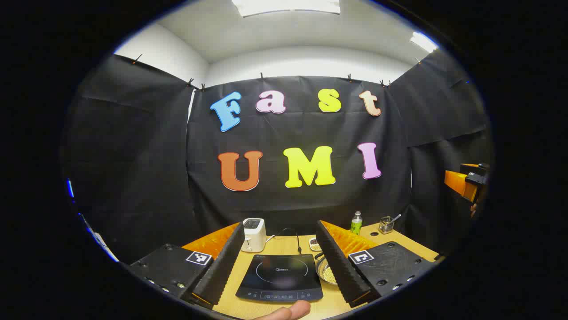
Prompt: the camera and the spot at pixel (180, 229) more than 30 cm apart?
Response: yes

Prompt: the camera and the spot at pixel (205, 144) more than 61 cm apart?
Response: yes

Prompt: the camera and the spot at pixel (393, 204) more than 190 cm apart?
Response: no

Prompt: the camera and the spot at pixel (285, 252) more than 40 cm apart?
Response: yes

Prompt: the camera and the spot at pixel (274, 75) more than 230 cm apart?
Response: no

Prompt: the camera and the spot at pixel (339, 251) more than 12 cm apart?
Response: no

